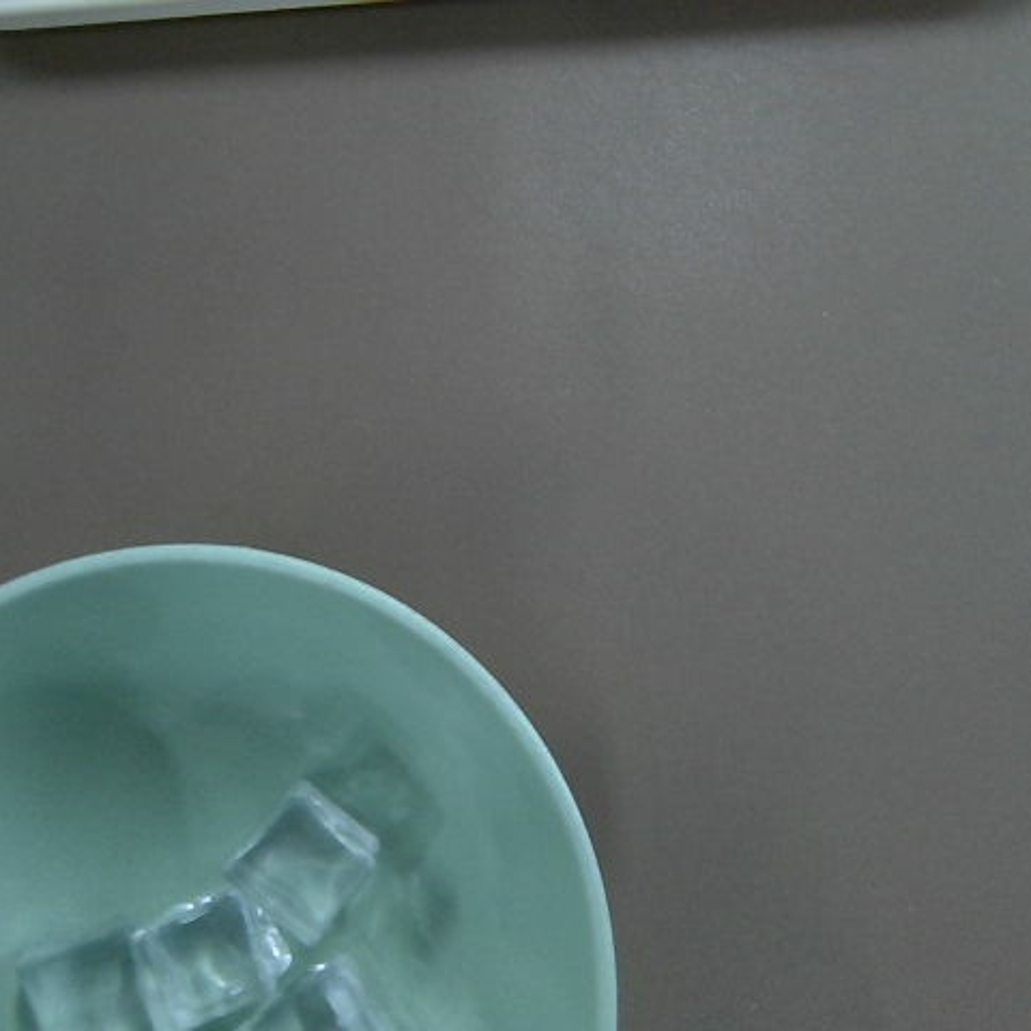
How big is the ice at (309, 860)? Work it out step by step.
Real span ≈ 2.5 cm
Endpoints: (267, 910), (348, 815)
Apparent span = √((348 − 267)² + (910 − 815)²) = 125 px
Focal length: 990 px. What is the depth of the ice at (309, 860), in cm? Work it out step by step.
Distance = focal length × real span ÷ apparent span = 990 × 2.5 ÷ 125 = 19.8 cm
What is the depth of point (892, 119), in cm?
24.4
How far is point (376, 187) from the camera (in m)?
0.237
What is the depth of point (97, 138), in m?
0.238
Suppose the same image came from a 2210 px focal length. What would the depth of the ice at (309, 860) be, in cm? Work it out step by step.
Distance = focal length × real span ÷ apparent span = 2210 × 2.5 ÷ 125 = 44.2 cm
